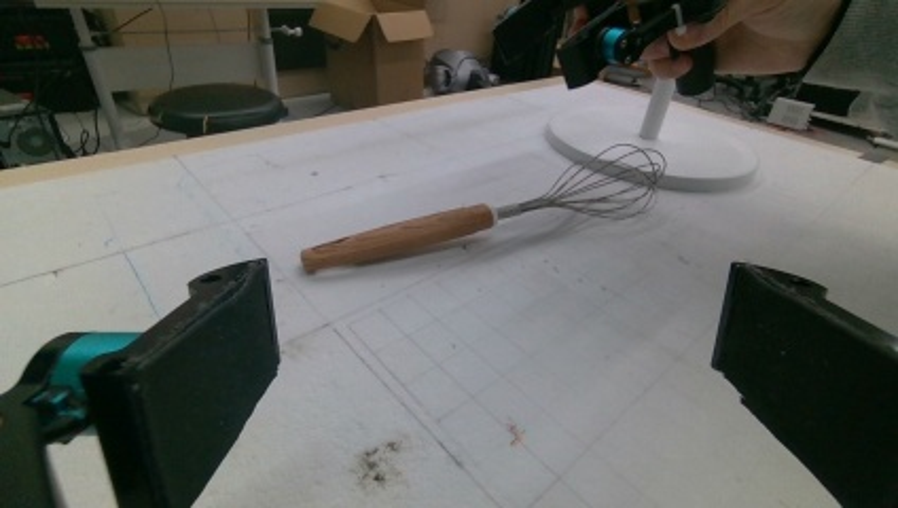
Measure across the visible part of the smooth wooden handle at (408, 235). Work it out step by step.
True span ≈ 12.1 cm
Edges: (303, 266), (492, 212)
Span in pixels = √((492 − 303)² + (266 − 212)²) = 197 px
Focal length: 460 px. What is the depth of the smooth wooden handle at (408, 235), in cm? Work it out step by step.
Depth = focal length × true span / span in pixels = 460 × 12.1 / 197 = 28.3 cm
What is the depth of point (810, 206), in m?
0.404
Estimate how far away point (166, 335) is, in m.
0.061
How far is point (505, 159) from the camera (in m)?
0.435
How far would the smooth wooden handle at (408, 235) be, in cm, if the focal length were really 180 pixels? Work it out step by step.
Depth = focal length × true span / span in pixels = 180 × 12.1 / 197 = 11.1 cm
